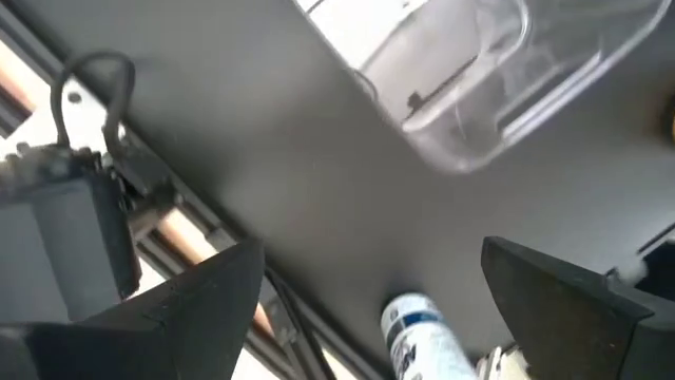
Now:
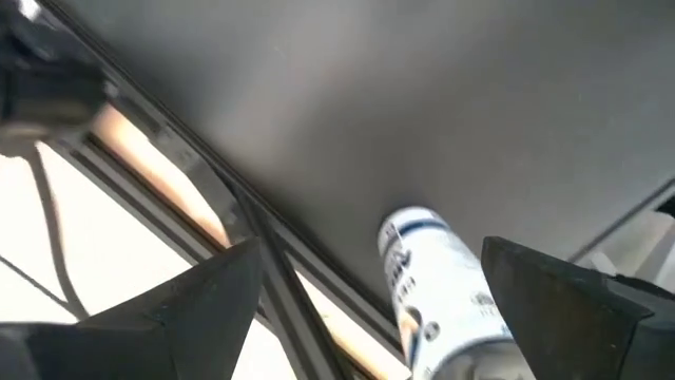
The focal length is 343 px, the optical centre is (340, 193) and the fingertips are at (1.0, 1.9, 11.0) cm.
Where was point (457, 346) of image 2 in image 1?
out of view
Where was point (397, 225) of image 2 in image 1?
[400, 313]
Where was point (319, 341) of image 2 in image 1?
out of view
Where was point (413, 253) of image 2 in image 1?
[417, 348]
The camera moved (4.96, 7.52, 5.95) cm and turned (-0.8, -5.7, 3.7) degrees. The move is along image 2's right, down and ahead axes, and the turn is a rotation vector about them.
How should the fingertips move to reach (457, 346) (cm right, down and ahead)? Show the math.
In image 1: out of view, so can't triangulate
Depth ≈ 12.3 cm
Right of the camera = (x − centre x) × depth ÷ focal length = (457 − 340) × 12.3 ÷ 343 = 4.2 cm
Down from the camera = (y − centre y) × depth ÷ focal length = (346 − 193) × 12.3 ÷ 343 = 5.5 cm
From the fingertips = (right, down, depth) − fingertips = (4.2, 5.5, 12.3) − (1.0, 1.9, 11.0) = (3.2, 3.6, 1.3) cm
Between the fingers? no
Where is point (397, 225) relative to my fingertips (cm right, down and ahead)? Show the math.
In image 1: (400, 313)
Lens distortion: small
Without the rotation = (400, 313) rotated by (0.8, 5.7, -3.7) degrees = (443, 305)
Disparity in y = 305 − 225 = 80 px
Pixels from centre = 305 − 193 = 112 px
Depth = (focal length × move down − pixels from centre × move ahead) ÷ disparity = (343 × 7.52 − 112 × 5.95) ÷ 80 = (2579.36 − 666.4) ÷ 80 = 1912.96 ÷ 80 = 23.9 cm
Right of the camera = (x − centre x) × depth ÷ focal length = (397 − 340) × 23.9 ÷ 343 = 4.0 cm
Down from the camera = (y − centre y) × depth ÷ focal length = (225 − 193) × 23.9 ÷ 343 = 2.2 cm
From the fingertips = (right, down, depth) − fingertips = (4.0, 2.2, 23.9) − (1.0, 1.9, 11.0) = (3.0, 0.3, 12.9) cm
Between the fingers? no
